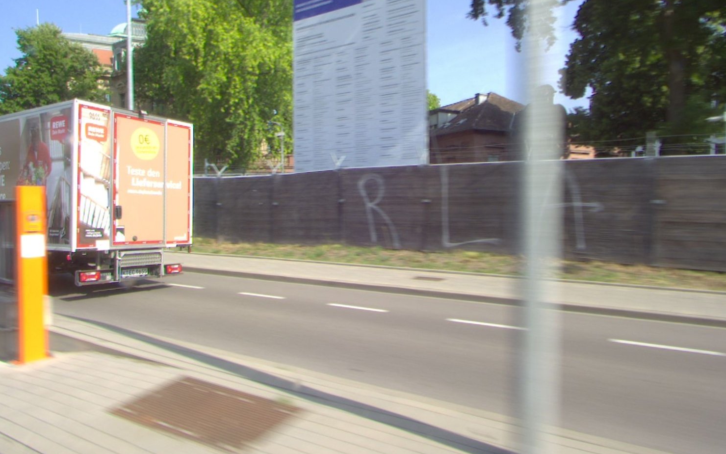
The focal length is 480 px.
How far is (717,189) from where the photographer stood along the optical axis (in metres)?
8.73

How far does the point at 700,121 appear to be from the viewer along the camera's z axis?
523 inches

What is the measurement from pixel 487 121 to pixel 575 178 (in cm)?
2866

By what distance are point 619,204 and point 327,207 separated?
7.24 meters

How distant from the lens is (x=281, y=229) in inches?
567

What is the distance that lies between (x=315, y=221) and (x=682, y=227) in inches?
345

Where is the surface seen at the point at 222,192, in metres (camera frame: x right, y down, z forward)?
(-4.56, -1.09, 15.69)

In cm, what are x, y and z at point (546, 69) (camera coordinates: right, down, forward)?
(89, -73, 230)

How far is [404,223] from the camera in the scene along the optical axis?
479 inches

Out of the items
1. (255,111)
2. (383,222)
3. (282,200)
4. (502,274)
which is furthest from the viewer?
(255,111)

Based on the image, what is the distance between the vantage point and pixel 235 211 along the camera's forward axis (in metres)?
15.5

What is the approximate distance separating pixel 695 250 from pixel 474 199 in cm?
439

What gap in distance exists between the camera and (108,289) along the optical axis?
8740 millimetres

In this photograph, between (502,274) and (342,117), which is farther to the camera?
(342,117)

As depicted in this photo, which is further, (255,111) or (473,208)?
(255,111)

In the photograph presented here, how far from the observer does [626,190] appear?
9527 millimetres

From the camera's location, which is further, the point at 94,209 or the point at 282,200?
the point at 282,200

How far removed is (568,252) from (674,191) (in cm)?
223

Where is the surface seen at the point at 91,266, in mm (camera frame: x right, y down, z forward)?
(-4545, 629, 8169)

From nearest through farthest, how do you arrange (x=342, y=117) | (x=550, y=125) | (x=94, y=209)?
(x=550, y=125) → (x=94, y=209) → (x=342, y=117)

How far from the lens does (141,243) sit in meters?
7.80

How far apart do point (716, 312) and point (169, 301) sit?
786 centimetres

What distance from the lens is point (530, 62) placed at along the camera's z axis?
91.3 inches
